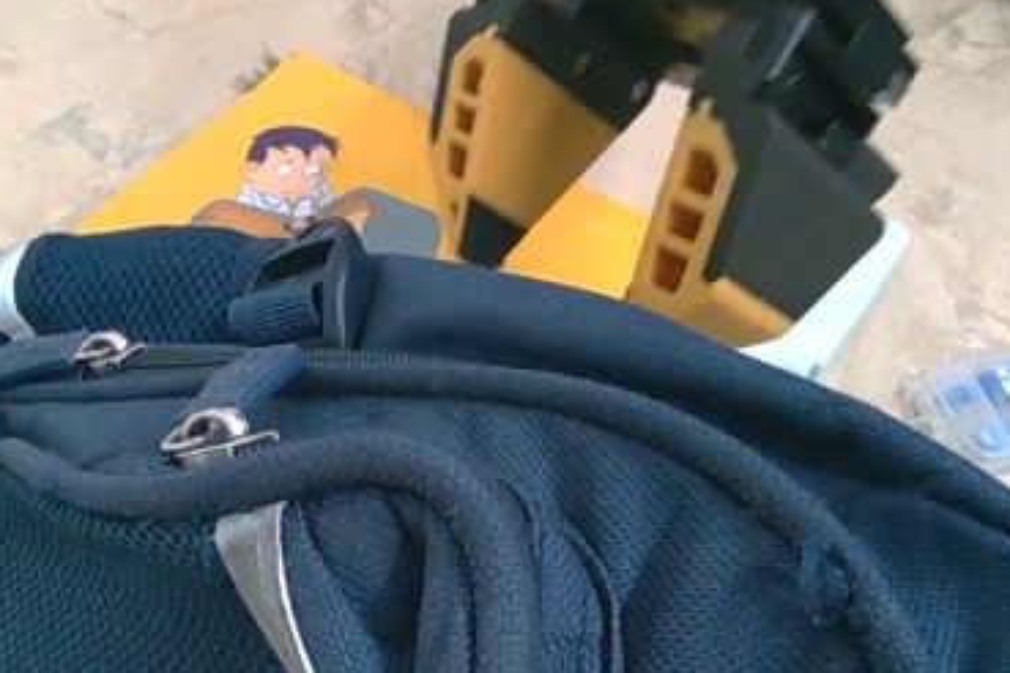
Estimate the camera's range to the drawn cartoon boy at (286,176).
448 mm
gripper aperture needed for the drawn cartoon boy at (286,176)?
36 mm
